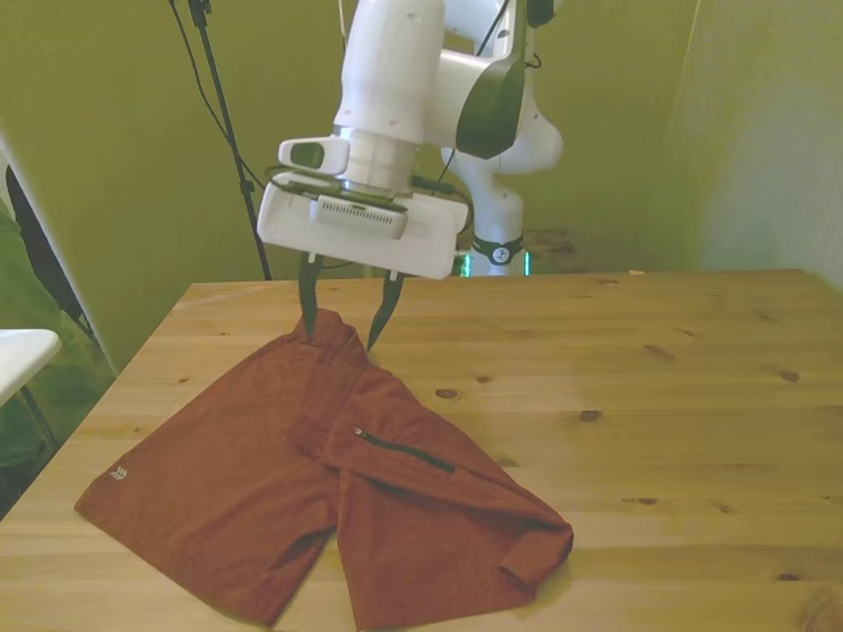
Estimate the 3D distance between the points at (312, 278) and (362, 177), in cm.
12.4
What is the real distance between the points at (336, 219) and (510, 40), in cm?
28.1
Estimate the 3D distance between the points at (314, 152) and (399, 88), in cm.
9.6
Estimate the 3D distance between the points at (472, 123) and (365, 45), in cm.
13.1
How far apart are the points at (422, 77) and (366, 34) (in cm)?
5.7
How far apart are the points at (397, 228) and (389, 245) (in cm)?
1.9
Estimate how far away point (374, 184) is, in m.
0.47
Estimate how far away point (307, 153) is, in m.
0.47
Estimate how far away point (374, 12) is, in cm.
42.9
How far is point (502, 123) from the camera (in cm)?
51.2
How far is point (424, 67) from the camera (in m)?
0.45
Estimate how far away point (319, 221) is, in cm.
50.5
